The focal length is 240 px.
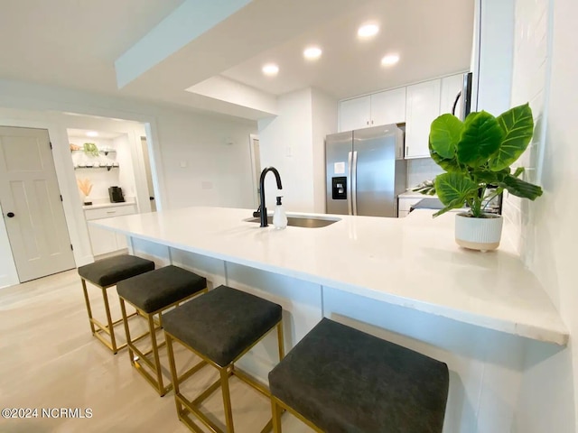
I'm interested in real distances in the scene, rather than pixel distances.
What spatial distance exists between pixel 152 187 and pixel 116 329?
10.8 ft

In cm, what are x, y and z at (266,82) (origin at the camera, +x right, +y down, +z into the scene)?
(-28, -168, 298)

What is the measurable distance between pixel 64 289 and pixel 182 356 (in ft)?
7.32

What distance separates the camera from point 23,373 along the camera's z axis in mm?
1577

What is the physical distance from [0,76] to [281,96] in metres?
2.95

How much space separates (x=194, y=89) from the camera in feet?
8.23

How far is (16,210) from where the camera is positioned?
2.95 meters

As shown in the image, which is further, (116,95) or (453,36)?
(116,95)

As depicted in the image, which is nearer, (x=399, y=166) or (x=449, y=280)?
(x=449, y=280)

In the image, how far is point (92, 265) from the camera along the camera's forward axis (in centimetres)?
177

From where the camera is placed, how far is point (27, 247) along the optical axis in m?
3.05

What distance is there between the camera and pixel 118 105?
305cm

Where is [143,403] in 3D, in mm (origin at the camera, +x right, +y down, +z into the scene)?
(-815, 1048, 1328)

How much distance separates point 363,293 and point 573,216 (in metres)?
0.42

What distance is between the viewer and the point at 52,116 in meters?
3.16

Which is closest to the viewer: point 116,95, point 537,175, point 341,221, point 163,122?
point 537,175

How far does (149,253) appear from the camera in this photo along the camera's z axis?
2061 millimetres

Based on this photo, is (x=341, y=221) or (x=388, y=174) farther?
(x=388, y=174)

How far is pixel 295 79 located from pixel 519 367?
10.3 ft

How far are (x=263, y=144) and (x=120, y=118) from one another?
1930 mm

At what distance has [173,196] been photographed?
3.77 meters

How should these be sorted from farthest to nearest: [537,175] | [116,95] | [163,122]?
[163,122] > [116,95] > [537,175]

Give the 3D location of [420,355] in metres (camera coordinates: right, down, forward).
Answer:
(0.41, 0.44, 0.75)
